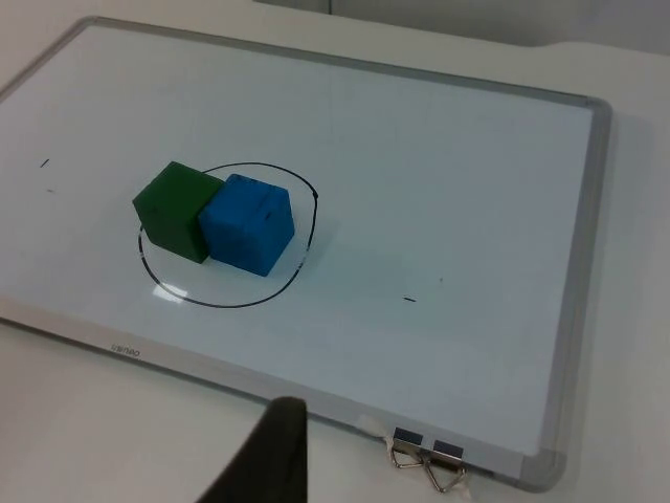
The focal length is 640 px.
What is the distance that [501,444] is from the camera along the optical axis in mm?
400

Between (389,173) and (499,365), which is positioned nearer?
(499,365)

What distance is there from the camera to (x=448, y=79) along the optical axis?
2.121 feet

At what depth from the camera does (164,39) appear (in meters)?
0.720

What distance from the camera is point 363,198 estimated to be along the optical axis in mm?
544

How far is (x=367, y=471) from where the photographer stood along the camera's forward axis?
1.302 feet

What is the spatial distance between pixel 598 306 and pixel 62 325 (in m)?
0.393

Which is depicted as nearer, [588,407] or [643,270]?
[588,407]

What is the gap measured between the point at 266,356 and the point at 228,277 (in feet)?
0.263

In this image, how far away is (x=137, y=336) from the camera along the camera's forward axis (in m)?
0.465

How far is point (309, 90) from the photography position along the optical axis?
25.45 inches

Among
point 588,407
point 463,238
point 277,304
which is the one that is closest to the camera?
point 588,407

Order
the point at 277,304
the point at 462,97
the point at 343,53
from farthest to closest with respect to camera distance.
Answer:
the point at 343,53 > the point at 462,97 > the point at 277,304

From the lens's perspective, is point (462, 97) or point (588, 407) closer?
point (588, 407)

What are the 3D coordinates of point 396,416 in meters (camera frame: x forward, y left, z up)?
(0.415, -0.041, -0.096)

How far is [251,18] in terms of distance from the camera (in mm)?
749

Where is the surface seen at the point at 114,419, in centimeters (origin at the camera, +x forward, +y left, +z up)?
(42.7, 14.5, -10.0)

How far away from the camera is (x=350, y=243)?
1.678 feet

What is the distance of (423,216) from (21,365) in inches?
12.74

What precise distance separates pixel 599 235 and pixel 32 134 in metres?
0.522

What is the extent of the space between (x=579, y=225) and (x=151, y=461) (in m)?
0.365

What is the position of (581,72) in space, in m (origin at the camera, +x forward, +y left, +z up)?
(0.655, -0.252, 0.200)

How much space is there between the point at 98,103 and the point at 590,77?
49.6 centimetres
